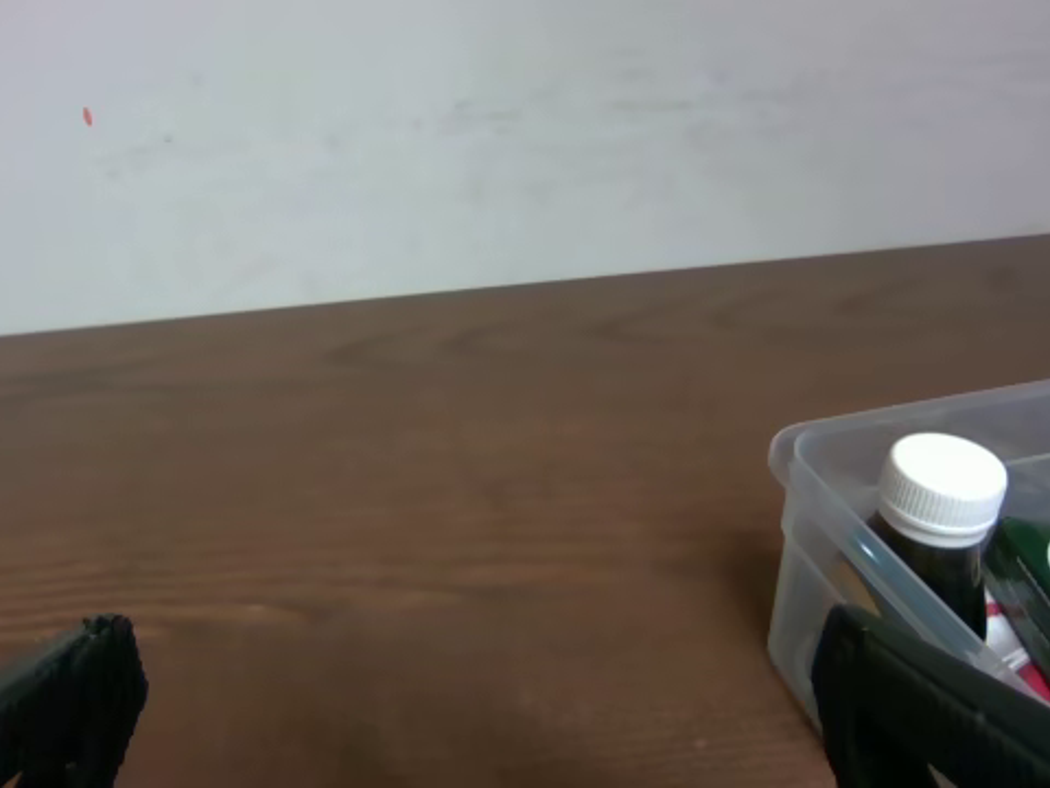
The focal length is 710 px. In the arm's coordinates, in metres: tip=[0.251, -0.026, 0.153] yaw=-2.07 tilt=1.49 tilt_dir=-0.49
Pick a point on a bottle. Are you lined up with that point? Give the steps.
Bottle: pixel (943, 480)
Where the gripper would land if lowered straight down: below the image
Gap right in the image ≈ 0.135 m
Gap up in the image ≈ 0.097 m
Image right, in the arm's axes = (cos(yaw), sin(yaw)) = (cos(-2.07), sin(-2.07)) = (-0.479, -0.878)
Image up, in the arm's axes = (-sin(yaw), cos(yaw)) = (0.878, -0.479)
Move = gap right · image right + gap up · image up = 0.135 · (-0.479, -0.878) + 0.097 · (0.878, -0.479) = (0.021, -0.165) m
Target = tip + move = (0.251, -0.026) + (0.021, -0.165) = (0.272, -0.191) m
Distance to move = √(0.021² + (-0.165)²) = 0.166 m
Lined up (within 0.02 m)? 0.166 ≥ 0.02, so no
